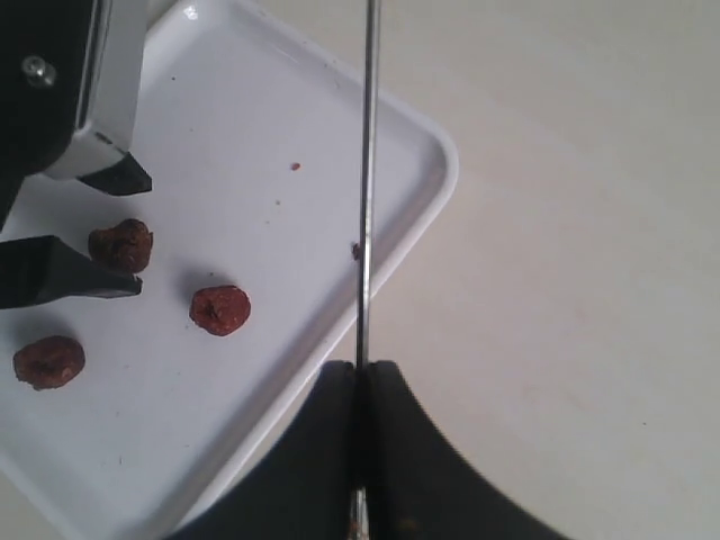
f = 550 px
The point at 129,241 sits 0.27 meters from the camera.
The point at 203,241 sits 0.29 meters from the camera.
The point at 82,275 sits 0.22 meters from the camera.
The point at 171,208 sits 0.29 meters from the camera.
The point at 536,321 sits 0.27 meters from the camera.
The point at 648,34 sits 0.31 meters from the camera.
